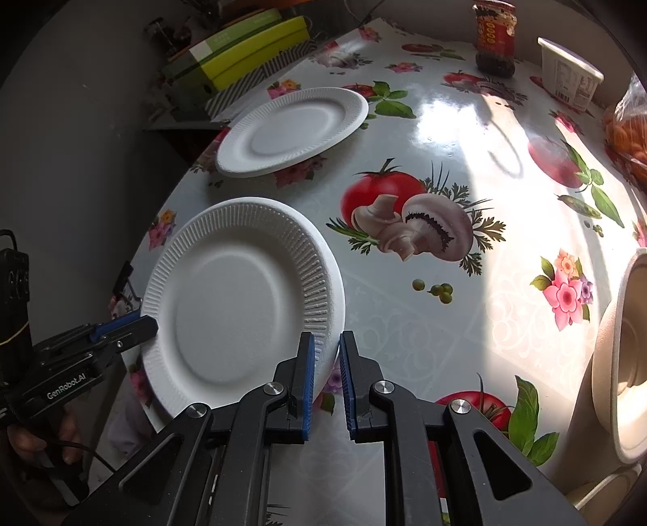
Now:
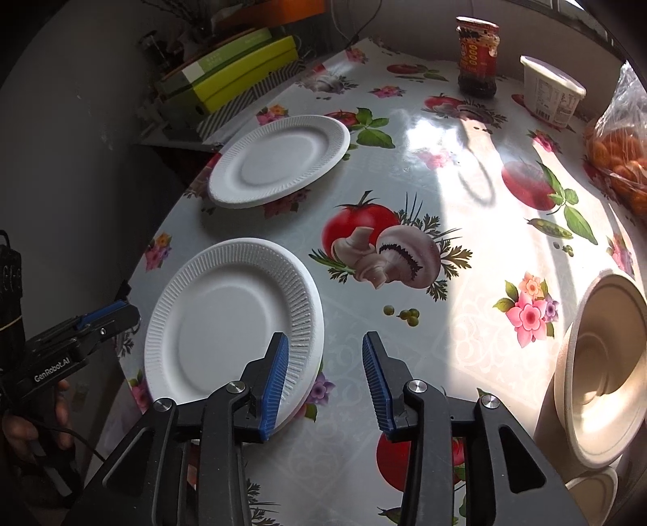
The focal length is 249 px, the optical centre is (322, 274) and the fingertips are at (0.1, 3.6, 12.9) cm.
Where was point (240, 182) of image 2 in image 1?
[250, 153]
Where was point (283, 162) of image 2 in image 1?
[296, 132]
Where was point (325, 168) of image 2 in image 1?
[342, 135]
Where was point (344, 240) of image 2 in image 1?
[365, 208]
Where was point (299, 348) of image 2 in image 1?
[315, 330]
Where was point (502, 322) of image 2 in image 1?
[540, 301]
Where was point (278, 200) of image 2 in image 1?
[291, 167]
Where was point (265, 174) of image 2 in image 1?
[277, 144]
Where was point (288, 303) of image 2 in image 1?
[300, 279]
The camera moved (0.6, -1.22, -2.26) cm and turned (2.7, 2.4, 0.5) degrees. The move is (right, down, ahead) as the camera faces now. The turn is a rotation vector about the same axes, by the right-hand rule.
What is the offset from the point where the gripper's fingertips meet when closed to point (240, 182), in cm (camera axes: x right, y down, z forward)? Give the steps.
Match in image 1: (250, 153)
Lens distortion: too large to triangulate
Depth by eye ~ 26.4 cm
Right of the camera ~ -9.5 cm
Down from the camera ~ -10.7 cm
From the fingertips = (right, down, depth) - fingertips = (-9.5, -10.7, 26.4) - (0.1, 3.6, 12.9) = (-9.6, -14.3, 13.5) cm
Between the fingers? no
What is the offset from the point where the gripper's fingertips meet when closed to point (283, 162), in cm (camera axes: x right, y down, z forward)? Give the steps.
Match in image 1: (296, 132)
Lens distortion: too large to triangulate
Depth by eye ~ 26.2 cm
Right of the camera ~ -4.5 cm
Down from the camera ~ -12.8 cm
From the fingertips = (right, down, depth) - fingertips = (-4.5, -12.8, 26.2) - (0.1, 3.6, 12.9) = (-4.6, -16.4, 13.3) cm
Between the fingers? no
